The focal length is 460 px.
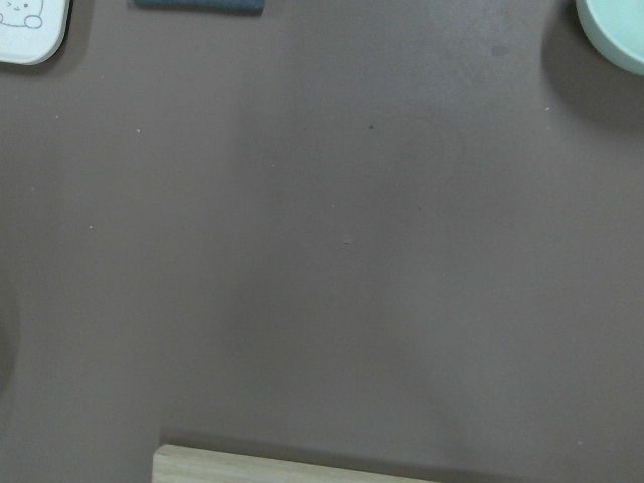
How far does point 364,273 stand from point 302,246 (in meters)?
0.06

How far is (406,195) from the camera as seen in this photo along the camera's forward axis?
1.217 feet

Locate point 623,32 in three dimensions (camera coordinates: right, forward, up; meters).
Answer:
(0.220, 0.337, 0.151)

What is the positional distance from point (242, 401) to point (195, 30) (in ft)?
1.05

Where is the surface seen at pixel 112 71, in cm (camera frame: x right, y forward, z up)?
(-18.7, 41.4, 15.0)

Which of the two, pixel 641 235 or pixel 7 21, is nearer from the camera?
pixel 641 235

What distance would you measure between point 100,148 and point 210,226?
12.6cm

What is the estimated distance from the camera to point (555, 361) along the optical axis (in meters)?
0.35

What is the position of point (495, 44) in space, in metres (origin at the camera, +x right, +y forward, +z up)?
(0.135, 0.361, 0.152)

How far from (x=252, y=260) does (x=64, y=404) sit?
8.62 inches

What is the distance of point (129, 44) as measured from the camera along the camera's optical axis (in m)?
0.41

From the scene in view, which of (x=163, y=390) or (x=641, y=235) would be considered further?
(x=163, y=390)

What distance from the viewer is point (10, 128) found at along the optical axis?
429 millimetres

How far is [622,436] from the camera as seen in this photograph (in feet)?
1.13

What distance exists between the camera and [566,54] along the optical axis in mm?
352

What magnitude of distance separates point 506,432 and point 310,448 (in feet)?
0.51

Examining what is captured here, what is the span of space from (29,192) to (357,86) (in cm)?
31.2

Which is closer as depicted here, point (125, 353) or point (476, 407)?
point (476, 407)

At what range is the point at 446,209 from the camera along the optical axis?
0.37 m

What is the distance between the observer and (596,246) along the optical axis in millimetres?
348

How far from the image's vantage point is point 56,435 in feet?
1.37
